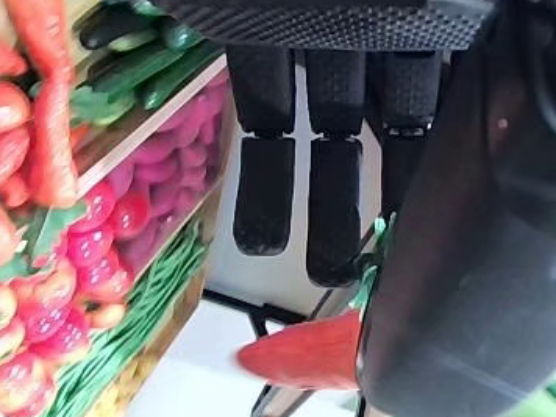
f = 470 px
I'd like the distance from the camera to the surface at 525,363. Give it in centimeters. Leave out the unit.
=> 7.0
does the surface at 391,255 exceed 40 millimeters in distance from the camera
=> yes
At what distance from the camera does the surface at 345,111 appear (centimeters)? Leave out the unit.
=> 14.5
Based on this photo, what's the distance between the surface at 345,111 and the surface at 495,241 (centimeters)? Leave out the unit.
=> 9.5
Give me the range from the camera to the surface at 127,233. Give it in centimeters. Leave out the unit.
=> 75.2
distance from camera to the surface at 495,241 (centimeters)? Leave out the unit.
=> 5.6
